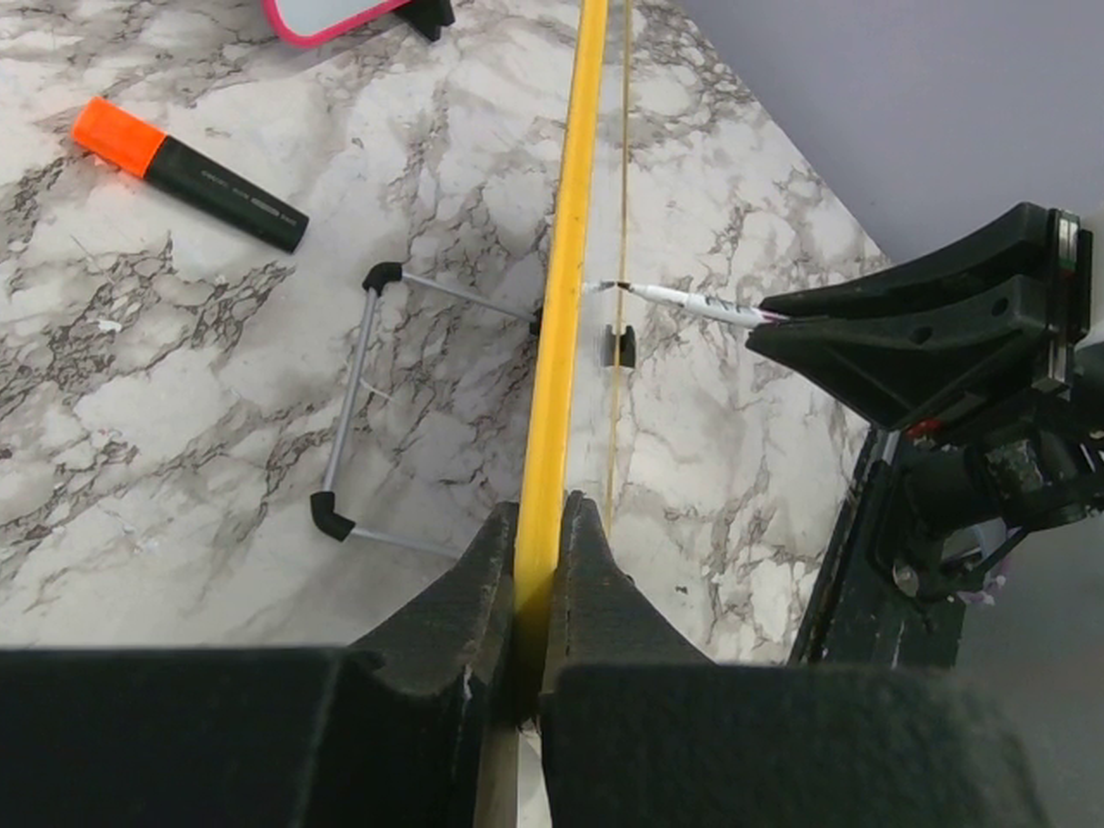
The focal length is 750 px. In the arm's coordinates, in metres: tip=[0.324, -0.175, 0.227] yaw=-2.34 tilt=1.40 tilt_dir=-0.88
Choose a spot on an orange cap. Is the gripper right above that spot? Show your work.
Orange cap: at (111, 133)
Going straight down, the gripper lands at: (281, 678)
Gap right in the image ~ -0.122 m
Gap up in the image ~ 0.223 m
Image right, in the arm's axes = (cos(yaw), sin(yaw)) = (cos(-2.34), sin(-2.34)) = (-0.696, -0.718)
Image up, in the arm's axes = (-sin(yaw), cos(yaw)) = (0.718, -0.696)
Move = gap right * image right + gap up * image up = -0.122 * (-0.696, -0.718) + 0.223 * (0.718, -0.696) = (0.245, -0.068) m
New position = tip + move = (0.324, -0.175) + (0.245, -0.068) = (0.569, -0.243) m
Length of the move = sqrt(0.245**2 + (-0.068)**2) = 0.254 m
Lined up (within 0.02 m)? 0.254 >= 0.02, so no
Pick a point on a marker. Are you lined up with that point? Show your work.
Marker: at (157, 159)
Going straight down, the gripper lands at: (281, 678)
Gap right in the image ~ -0.102 m
Gap up in the image ~ 0.219 m
Image right, in the arm's axes = (cos(yaw), sin(yaw)) = (cos(-2.34), sin(-2.34)) = (-0.696, -0.718)
Image up, in the arm's axes = (-sin(yaw), cos(yaw)) = (0.718, -0.696)
Move = gap right * image right + gap up * image up = -0.102 * (-0.696, -0.718) + 0.219 * (0.718, -0.696) = (0.228, -0.079) m
New position = tip + move = (0.324, -0.175) + (0.228, -0.079) = (0.552, -0.254) m
Length of the move = sqrt(0.228**2 + (-0.079)**2) = 0.241 m
Lined up (within 0.02 m)? 0.241 >= 0.02, so no
